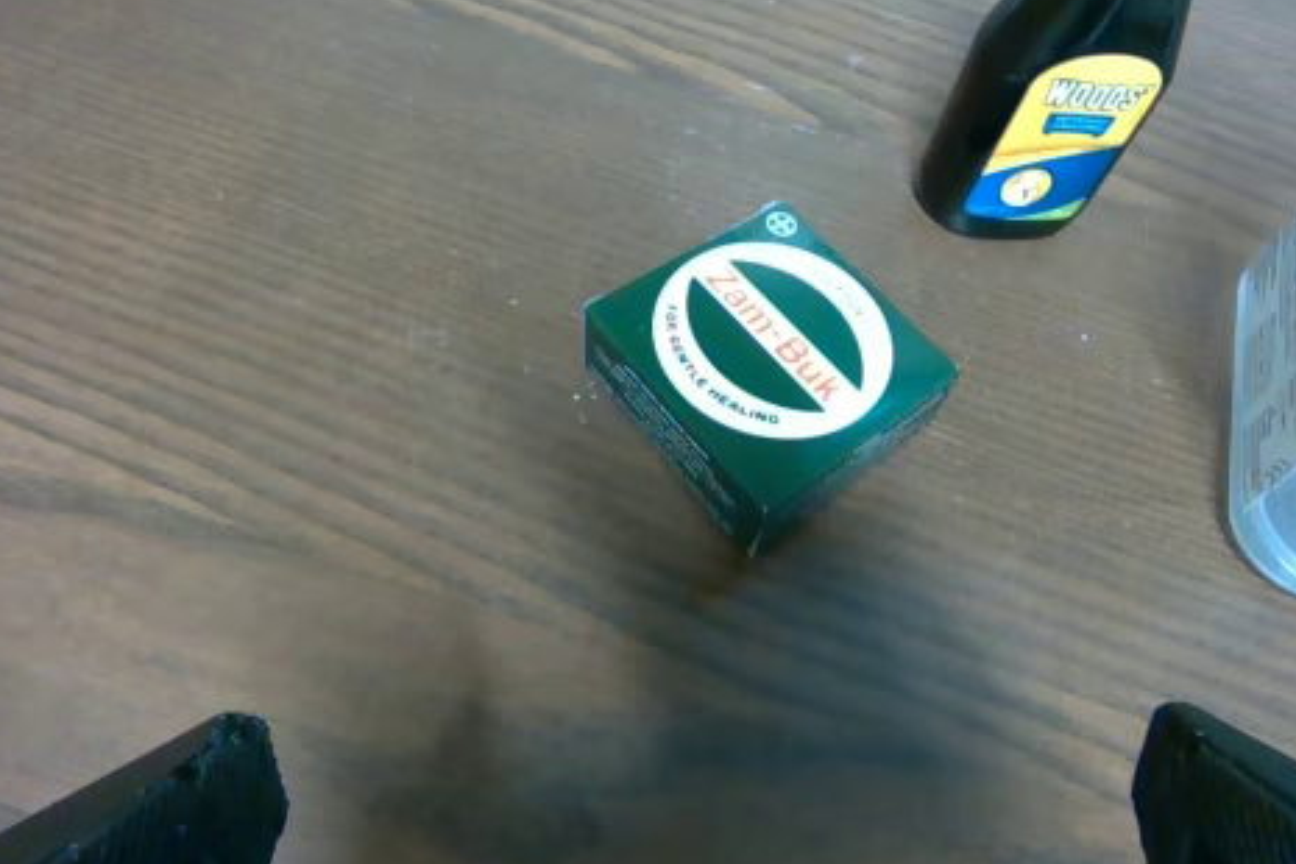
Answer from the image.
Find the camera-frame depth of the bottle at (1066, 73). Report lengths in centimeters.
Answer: It's roughly 22.2cm from the lens.
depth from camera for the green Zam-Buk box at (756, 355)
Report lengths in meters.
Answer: It's about 0.206m away.
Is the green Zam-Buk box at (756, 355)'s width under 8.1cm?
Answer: Yes
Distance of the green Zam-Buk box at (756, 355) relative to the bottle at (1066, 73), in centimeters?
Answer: Looks like 10.6cm.
